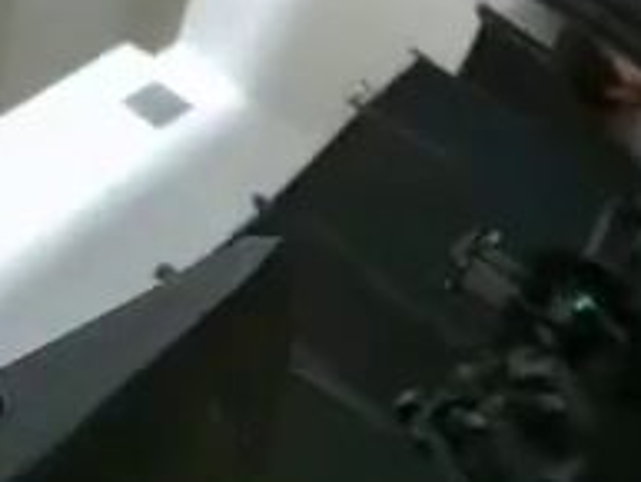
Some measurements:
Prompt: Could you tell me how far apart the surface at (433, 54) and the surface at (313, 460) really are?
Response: 1.69 meters

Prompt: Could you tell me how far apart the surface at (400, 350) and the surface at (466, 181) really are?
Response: 0.70 meters

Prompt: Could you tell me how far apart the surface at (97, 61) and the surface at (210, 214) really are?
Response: 0.77 meters

